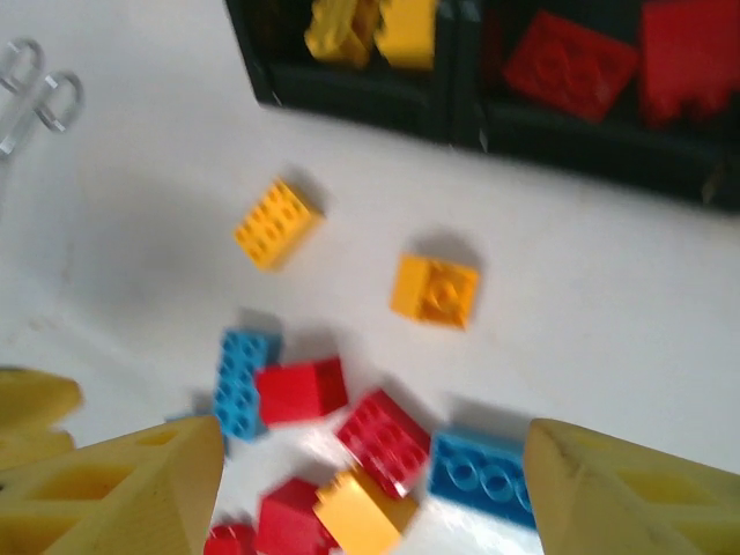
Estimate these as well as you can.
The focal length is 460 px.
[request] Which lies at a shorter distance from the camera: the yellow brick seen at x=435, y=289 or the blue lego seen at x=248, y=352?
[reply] It looks like the yellow brick is nearer.
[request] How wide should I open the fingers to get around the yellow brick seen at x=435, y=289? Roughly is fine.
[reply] It's about 4 cm across.
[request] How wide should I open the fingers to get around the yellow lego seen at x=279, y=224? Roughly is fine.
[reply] Roughly 3 cm.
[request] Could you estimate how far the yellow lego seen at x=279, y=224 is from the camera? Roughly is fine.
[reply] 27 cm.
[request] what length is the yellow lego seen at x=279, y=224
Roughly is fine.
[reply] Estimated 5 cm.
